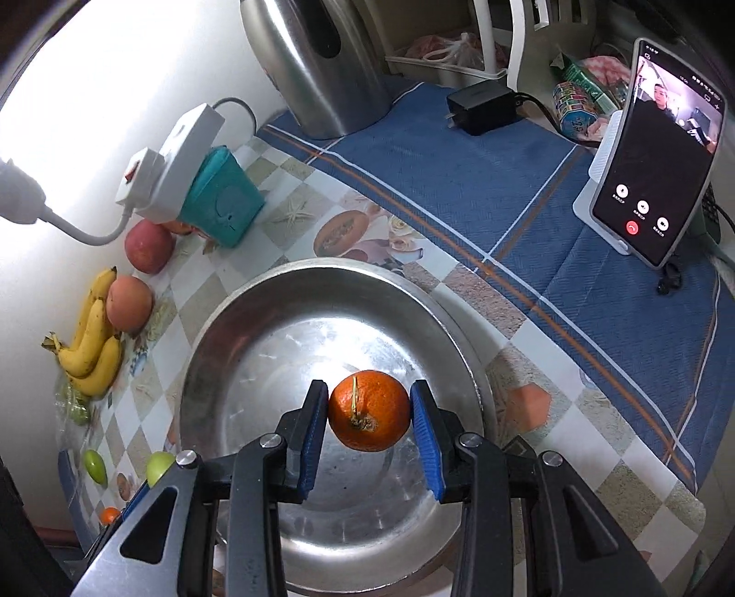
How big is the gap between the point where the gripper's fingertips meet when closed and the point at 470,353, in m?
0.057

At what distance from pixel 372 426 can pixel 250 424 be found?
0.141 m

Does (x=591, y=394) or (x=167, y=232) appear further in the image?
(x=167, y=232)

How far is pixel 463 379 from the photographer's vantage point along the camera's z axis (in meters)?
0.143

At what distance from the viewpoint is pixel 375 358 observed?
0.187 m

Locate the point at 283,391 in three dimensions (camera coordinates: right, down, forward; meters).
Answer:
(-0.062, 0.057, 0.201)

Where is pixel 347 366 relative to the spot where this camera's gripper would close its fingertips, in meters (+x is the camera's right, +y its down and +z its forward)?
(-0.014, -0.001, 0.063)

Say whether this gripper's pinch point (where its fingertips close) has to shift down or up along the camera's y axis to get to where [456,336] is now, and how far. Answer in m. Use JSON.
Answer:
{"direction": "up", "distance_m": 0.025}

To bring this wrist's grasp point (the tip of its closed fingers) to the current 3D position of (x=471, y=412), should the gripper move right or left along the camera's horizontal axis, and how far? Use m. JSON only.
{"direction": "right", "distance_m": 0.055}

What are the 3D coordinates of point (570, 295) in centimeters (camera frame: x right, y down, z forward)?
(14.2, -1.4, 15.8)

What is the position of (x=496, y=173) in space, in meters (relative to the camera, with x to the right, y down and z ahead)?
(0.116, -0.126, 0.207)

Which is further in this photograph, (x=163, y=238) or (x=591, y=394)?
(x=163, y=238)

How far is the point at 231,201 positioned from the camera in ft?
0.783

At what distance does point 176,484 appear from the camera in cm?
5.3

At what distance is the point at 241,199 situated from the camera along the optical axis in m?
0.248

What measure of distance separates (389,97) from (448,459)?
0.372 metres

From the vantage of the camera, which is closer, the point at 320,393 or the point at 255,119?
the point at 320,393

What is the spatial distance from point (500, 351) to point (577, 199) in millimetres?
155

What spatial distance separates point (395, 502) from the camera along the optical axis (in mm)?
152

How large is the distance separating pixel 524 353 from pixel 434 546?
0.129m

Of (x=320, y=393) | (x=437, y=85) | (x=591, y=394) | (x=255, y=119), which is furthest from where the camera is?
(x=255, y=119)

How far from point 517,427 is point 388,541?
111 mm

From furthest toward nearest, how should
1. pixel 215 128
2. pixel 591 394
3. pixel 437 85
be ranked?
pixel 437 85 > pixel 215 128 > pixel 591 394

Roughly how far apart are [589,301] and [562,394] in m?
0.070

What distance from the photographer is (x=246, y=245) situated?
0.869ft

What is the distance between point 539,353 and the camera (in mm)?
154

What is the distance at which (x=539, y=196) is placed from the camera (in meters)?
0.188
